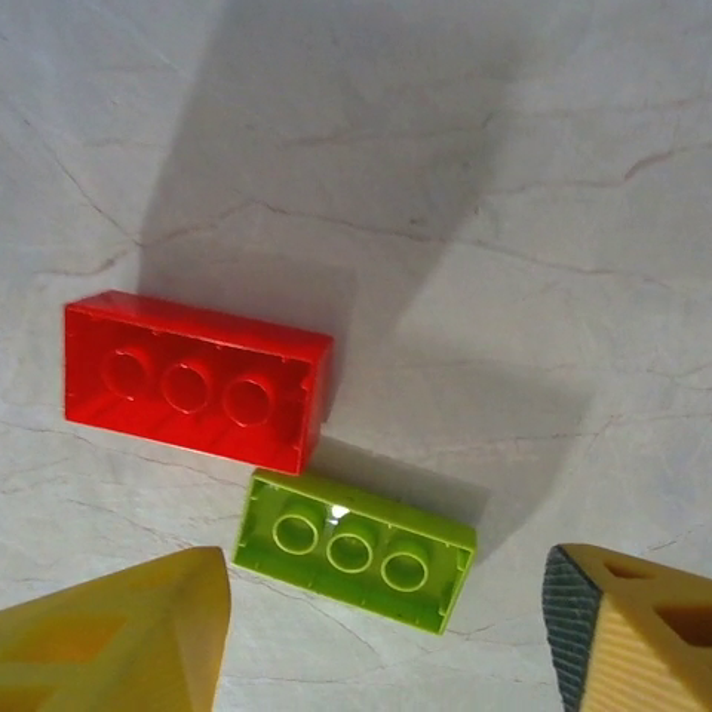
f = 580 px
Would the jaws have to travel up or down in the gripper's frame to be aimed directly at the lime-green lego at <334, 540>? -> down
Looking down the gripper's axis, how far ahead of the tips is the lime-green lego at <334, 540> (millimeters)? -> 54 millimeters
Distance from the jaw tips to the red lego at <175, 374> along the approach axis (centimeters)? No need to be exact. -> 6 centimeters
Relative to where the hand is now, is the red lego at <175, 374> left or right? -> left
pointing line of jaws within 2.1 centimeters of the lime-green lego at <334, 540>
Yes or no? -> no
